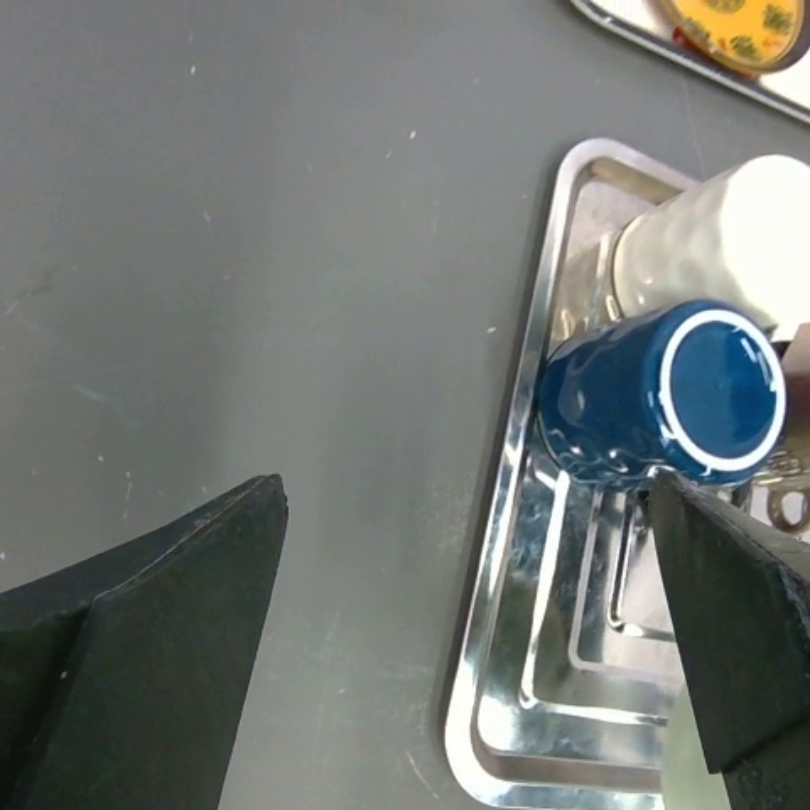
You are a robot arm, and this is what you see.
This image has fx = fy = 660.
Sweeping left in the camera image, does the gripper travel toward or away from the dimpled navy mug at (679,388)? Away from
After turning the picture upside down, would the dimpled navy mug at (679,388) end up nearer the bottom edge than the white mug at (753,240)? No
